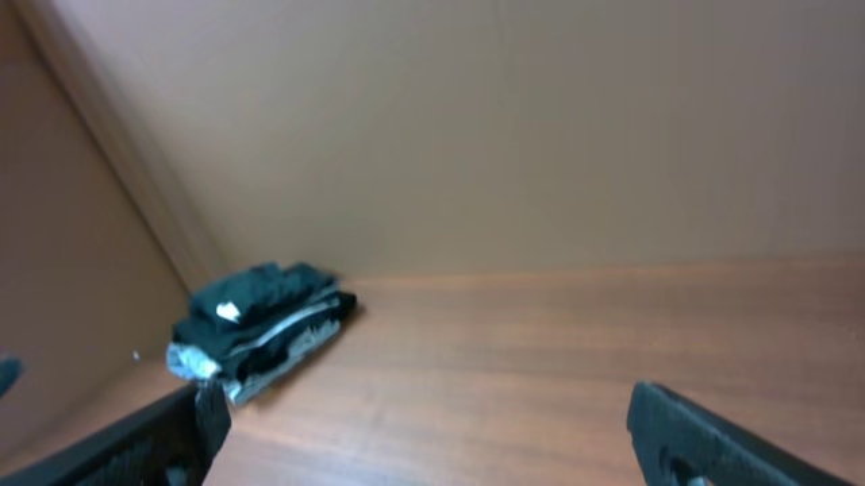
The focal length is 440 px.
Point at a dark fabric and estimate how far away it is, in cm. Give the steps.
Pixel: (268, 290)
Edges: (182, 342), (309, 265)
Size in the image = √((309 − 182)² + (342 − 265)²) = 149 px
Actual size ≈ 24.8 cm
Depth = focal length × actual size ÷ size in the image = 440 × 24.8 ÷ 149 = 73.2 cm
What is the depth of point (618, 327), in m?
0.520
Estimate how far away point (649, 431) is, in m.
0.089
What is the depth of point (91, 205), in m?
0.866
